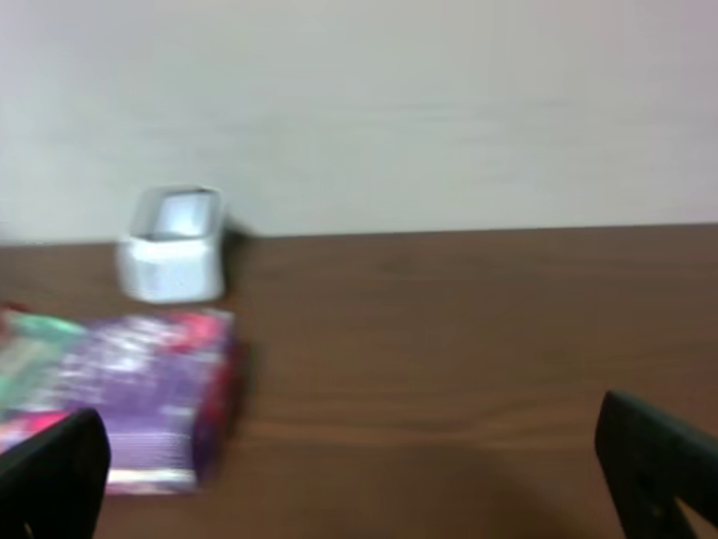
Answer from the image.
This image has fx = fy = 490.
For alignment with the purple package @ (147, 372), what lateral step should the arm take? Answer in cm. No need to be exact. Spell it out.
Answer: Left: thirteen centimetres
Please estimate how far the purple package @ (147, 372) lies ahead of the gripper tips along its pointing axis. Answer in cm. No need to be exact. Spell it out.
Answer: Eighteen centimetres
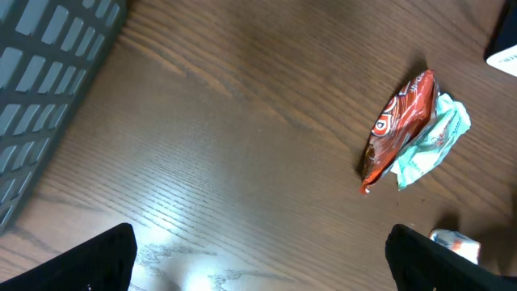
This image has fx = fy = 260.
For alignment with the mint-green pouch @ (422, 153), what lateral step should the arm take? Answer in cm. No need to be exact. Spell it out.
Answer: Right: nineteen centimetres
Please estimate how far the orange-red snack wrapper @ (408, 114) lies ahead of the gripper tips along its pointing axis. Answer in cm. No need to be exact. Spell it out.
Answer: Twenty-three centimetres
